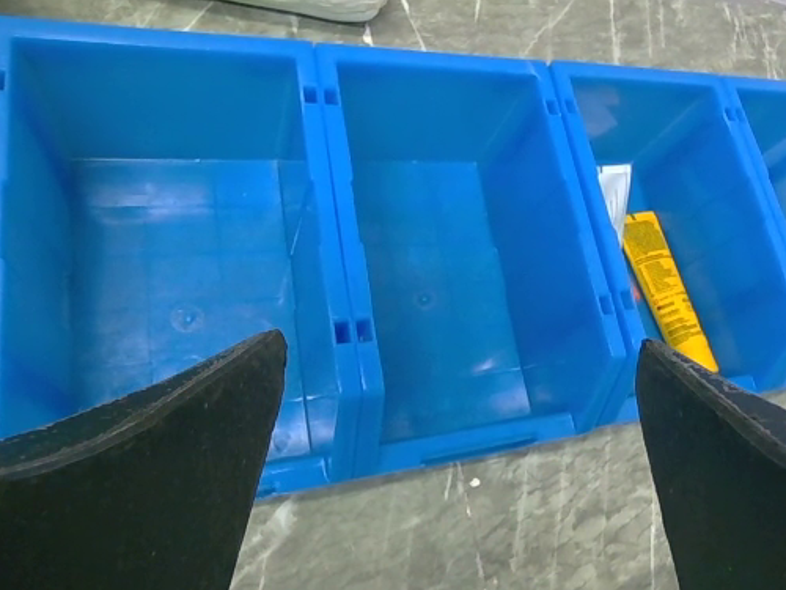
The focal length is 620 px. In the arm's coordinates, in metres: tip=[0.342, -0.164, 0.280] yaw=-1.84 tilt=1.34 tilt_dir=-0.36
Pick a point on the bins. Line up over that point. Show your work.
Bins: at (439, 290)
Spot straight below the gripper: (329, 461)
Gap right in the image ≈ 0.073 m
Gap up in the image ≈ 0.133 m
Image right, in the arm's axes = (cos(yaw), sin(yaw)) = (cos(-1.84), sin(-1.84)) = (-0.266, -0.964)
Image up, in the arm's axes = (-sin(yaw), cos(yaw)) = (0.964, -0.266)
Move = gap right * image right + gap up * image up = 0.073 * (-0.266, -0.964) + 0.133 * (0.964, -0.266) = (0.109, -0.106) m
New position = tip + move = (0.342, -0.164) + (0.109, -0.106) = (0.451, -0.270) m
Distance to move = sqrt(0.109^2 + (-0.106)^2) = 0.152 m
Lined up before the move (within 0.02 m)? 0.152 >= 0.02, so no
